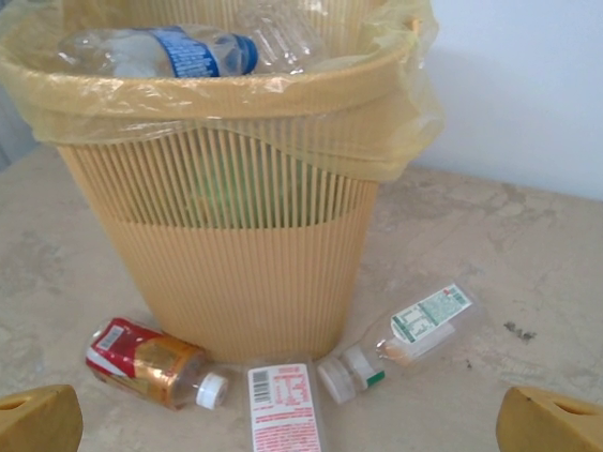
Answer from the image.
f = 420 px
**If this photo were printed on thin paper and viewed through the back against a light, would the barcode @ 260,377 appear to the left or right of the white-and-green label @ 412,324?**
right

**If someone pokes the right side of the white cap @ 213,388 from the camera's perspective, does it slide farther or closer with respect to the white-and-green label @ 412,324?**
farther

